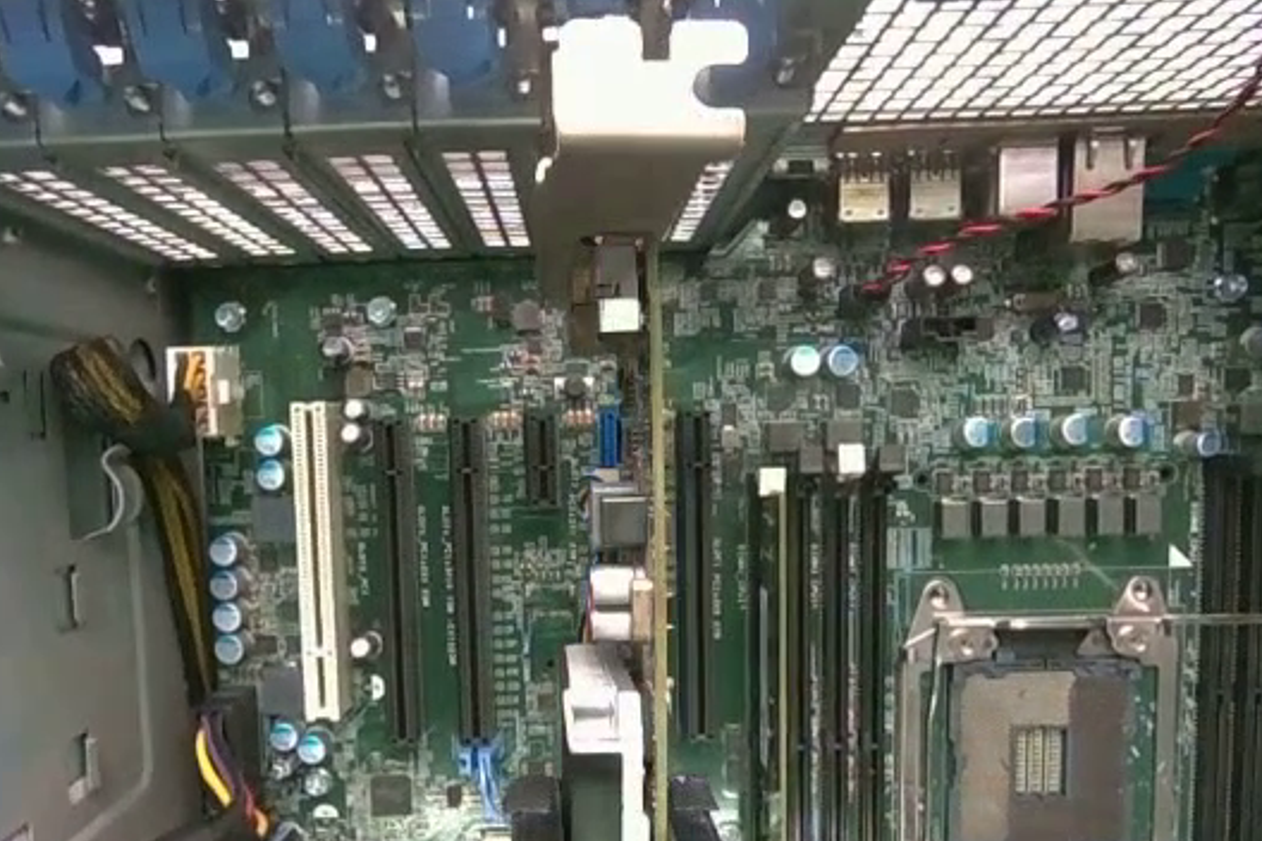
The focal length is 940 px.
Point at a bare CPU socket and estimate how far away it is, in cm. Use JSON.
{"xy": [1036, 753], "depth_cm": 26.2}
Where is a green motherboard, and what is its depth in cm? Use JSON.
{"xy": [1036, 338], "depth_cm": 25.4}
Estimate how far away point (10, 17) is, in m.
0.134
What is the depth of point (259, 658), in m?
0.267
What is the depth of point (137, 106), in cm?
14.9
